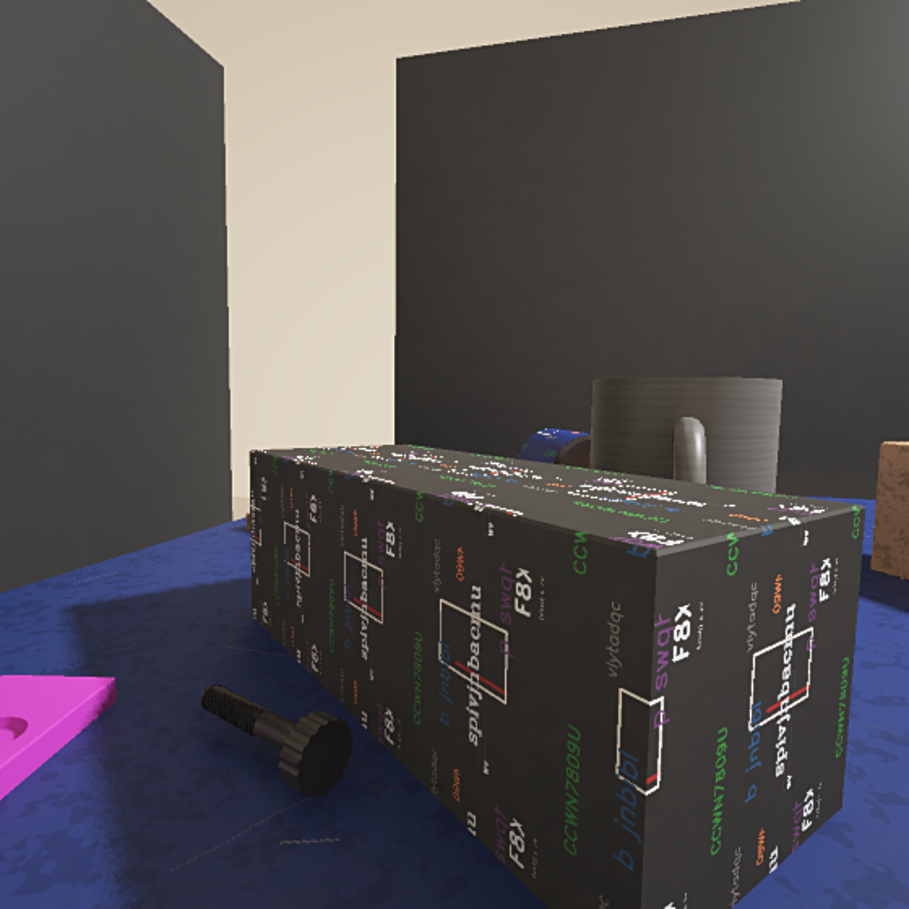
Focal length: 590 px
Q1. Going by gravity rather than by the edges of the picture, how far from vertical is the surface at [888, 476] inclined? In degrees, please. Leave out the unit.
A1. 0

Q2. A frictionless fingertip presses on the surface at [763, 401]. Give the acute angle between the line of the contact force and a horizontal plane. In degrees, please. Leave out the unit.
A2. 0

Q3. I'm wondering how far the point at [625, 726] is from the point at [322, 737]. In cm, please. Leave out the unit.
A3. 8.5

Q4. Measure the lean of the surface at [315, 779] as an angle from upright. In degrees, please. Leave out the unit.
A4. 0

